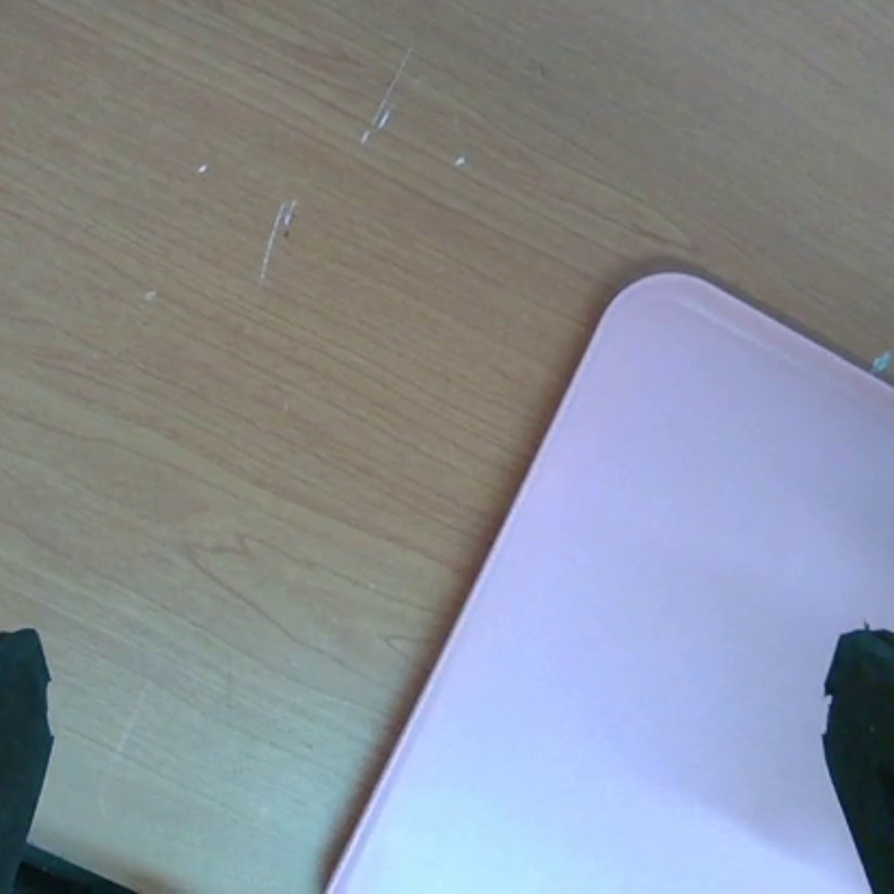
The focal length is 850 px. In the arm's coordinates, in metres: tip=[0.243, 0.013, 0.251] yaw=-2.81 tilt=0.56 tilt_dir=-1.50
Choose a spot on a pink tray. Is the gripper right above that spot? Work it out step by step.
Pink tray: at (735, 499)
Spot straight below the gripper: (341, 532)
Offset right in the image ≈ 0.165 m
Offset up in the image ≈ 0.012 m
Image right, in the arm's axes = (cos(yaw), sin(yaw)) = (cos(-2.81), sin(-2.81)) = (-0.946, -0.326)
Image up, in the arm's axes = (-sin(yaw), cos(yaw)) = (0.326, -0.946)
Move = offset right × image right + offset up × image up = 0.165 × (-0.946, -0.326) + 0.012 × (0.326, -0.946) = (-0.152, -0.065) m
Goal = tip + move = (0.243, 0.013) + (-0.152, -0.065) = (0.091, -0.052) m
Distance to move = √((-0.152)² + (-0.065)²) = 0.165 m
Lined up (within 0.02 m)? 0.165 ≥ 0.02, so no
